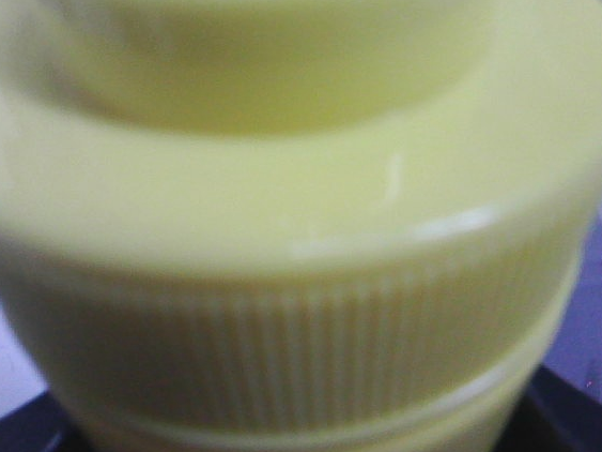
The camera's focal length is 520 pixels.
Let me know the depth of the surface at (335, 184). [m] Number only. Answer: 0.096
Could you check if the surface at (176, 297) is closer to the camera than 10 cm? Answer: Yes
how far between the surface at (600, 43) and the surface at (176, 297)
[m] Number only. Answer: 0.264
